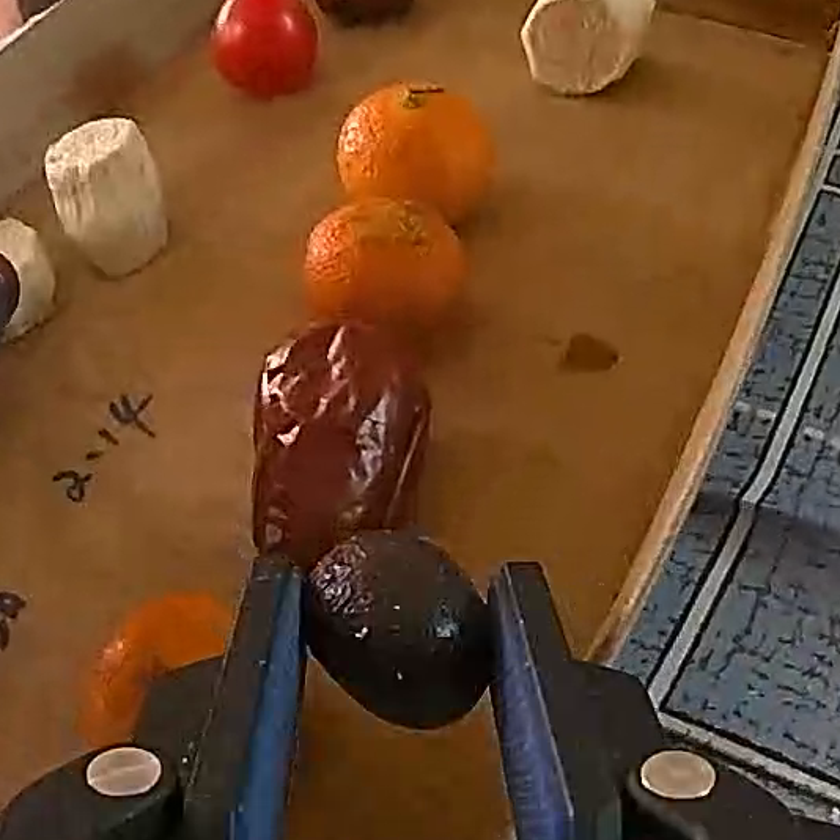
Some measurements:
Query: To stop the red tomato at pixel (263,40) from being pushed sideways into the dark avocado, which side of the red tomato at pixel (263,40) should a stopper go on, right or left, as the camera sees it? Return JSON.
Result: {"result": "right"}
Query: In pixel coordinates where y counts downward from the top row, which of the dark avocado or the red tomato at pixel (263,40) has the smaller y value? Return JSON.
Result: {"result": "the red tomato"}
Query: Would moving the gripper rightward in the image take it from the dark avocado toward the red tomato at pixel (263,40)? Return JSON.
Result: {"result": "no"}
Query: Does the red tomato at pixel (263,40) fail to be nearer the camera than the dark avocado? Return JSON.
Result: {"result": "yes"}
